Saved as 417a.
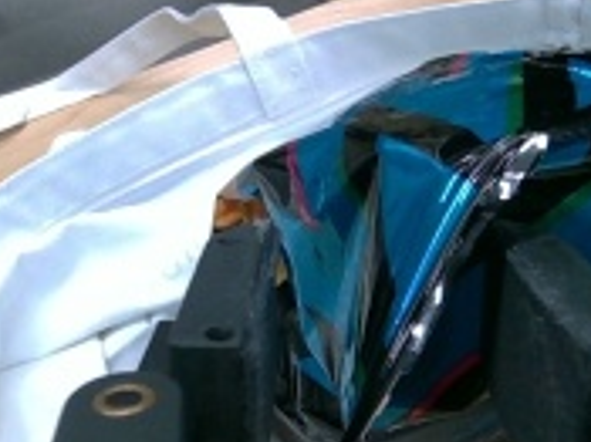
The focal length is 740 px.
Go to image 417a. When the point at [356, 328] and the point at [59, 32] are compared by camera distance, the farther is the point at [59, 32].
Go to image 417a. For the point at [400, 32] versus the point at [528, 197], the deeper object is the point at [400, 32].
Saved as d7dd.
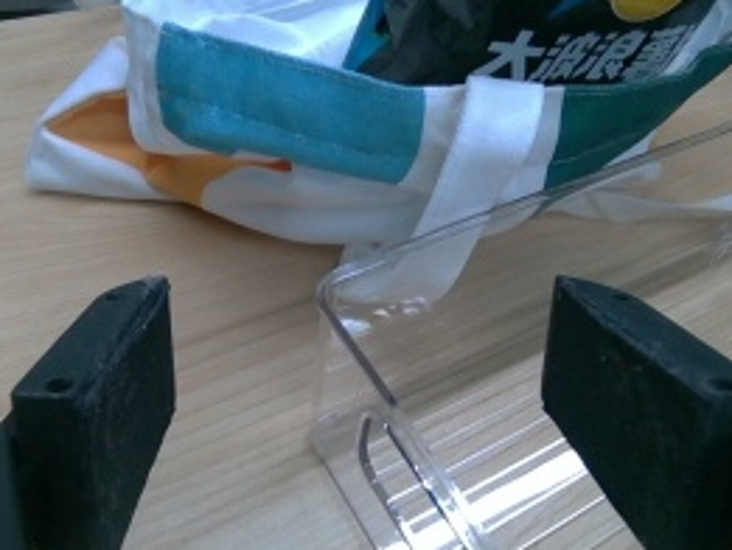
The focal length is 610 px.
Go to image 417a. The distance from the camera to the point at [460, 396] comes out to 11.0 cm.
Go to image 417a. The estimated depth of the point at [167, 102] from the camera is 30.7 cm.
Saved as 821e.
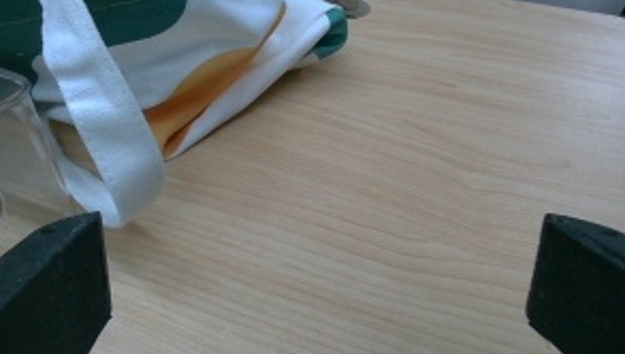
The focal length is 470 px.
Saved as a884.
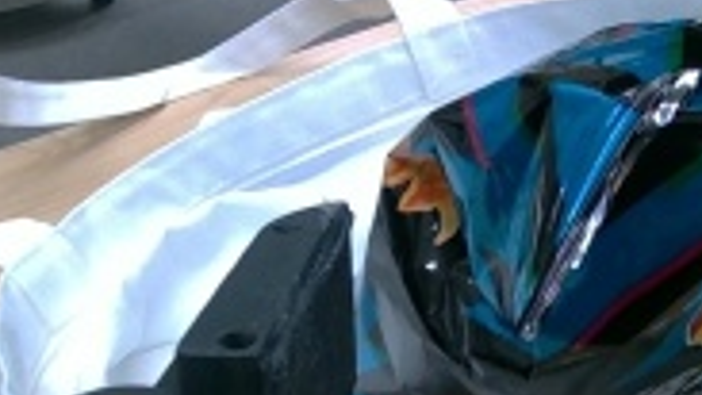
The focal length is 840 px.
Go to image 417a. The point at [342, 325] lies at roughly 11.2 cm from the camera.
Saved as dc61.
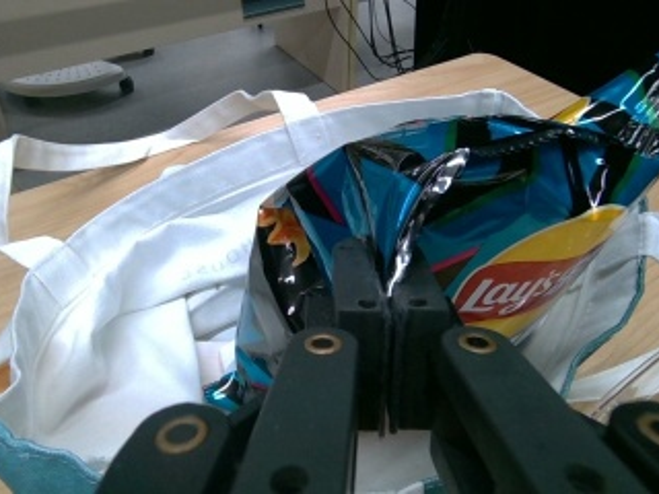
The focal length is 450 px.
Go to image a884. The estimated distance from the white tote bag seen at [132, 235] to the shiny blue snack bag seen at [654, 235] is 21.9 cm.
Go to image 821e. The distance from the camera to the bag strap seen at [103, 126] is 16.4 cm.
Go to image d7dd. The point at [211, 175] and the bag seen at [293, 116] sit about 7.1 cm from each other.
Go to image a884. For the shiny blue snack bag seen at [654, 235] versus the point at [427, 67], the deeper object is the point at [427, 67].
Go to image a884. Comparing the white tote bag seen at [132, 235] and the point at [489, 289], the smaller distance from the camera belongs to the point at [489, 289].
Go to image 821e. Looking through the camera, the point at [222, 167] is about 25.9 cm away.
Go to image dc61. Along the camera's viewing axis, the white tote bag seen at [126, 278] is 25.7 cm out.
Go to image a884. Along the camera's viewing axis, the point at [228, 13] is 178.8 cm out.
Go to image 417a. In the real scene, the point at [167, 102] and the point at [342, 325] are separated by 21.4 cm, point to point.
